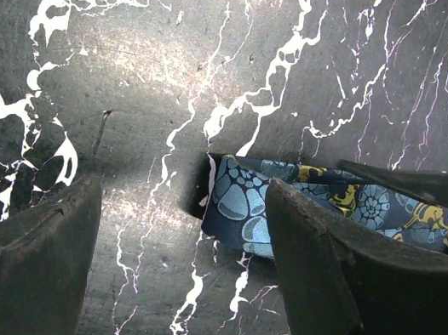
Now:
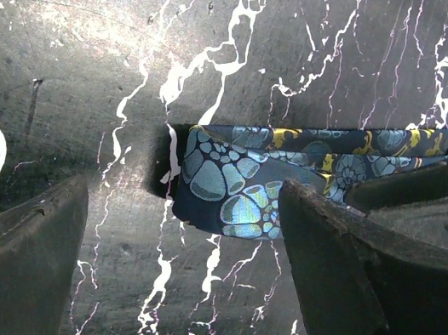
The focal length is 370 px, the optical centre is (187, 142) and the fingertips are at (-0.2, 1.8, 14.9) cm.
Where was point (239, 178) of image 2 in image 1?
[261, 201]
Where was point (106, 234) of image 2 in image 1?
[149, 245]
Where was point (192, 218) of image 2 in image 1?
[217, 233]
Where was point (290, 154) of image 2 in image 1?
[313, 185]
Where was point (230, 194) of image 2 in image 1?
[252, 215]
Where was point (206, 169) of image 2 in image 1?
[232, 192]
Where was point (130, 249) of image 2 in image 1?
[168, 261]
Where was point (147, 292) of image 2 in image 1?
[180, 303]
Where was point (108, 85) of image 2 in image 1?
[161, 119]
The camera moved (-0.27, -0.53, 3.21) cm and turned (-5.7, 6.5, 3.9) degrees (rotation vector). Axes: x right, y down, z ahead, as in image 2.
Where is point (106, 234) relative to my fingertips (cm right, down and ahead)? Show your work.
Match in image 1: (149, 245)
Lens distortion: small
Corrected for the turn = (149, 245) rotated by (5.7, -6.5, -3.9) degrees = (113, 211)
Parallax in y = 211 - 234 = -23 px
Pixels from centre = 211 - 142 = 69 px
Depth = (focal length * move down - pixels from centre * move ahead) / parallax = (370 * (-0.53) - 69 * 3.21) / (-23) = (-196.1 - 221.49) / (-23) = -417.59 / (-23) = 18.2 cm
Right of the camera = (x - centre x) * depth / focal length = (106 - 187) * 18.2 / 370 = -4.0 cm
Down from the camera = (y - centre y) * depth / focal length = (234 - 142) * 18.2 / 370 = 4.5 cm
From the fingertips = (right, down, depth) - fingertips = (-4.0, 4.5, 18.2) - (-0.2, 1.8, 14.9) = (-3.8, 2.7, 3.3) cm
Between the fingers? no
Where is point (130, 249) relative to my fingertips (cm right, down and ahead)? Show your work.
Match in image 1: (168, 261)
Lens distortion: small
Corrected for the turn = (168, 261) rotated by (5.7, -6.5, -3.9) degrees = (133, 225)
Parallax in y = 225 - 249 = -24 px
Pixels from centre = 225 - 142 = 83 px
Depth = (focal length * move down - pixels from centre * move ahead) / parallax = (370 * (-0.53) - 83 * 3.21) / (-24) = (-196.1 - 266.43) / (-24) = -462.53 / (-24) = 19.3 cm
Right of the camera = (x - centre x) * depth / focal length = (130 - 187) * 19.3 / 370 = -3.0 cm
Down from the camera = (y - centre y) * depth / focal length = (249 - 142) * 19.3 / 370 = 5.6 cm
From the fingertips = (right, down, depth) - fingertips = (-3.0, 5.6, 19.3) - (-0.2, 1.8, 14.9) = (-2.8, 3.8, 4.4) cm
Between the fingers? no
